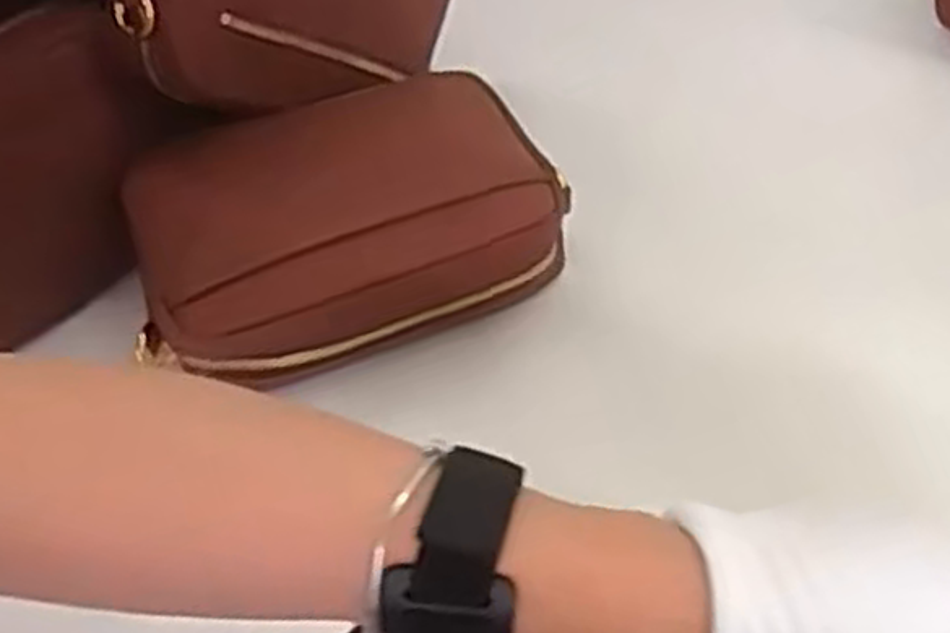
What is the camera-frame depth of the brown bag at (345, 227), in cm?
55.4
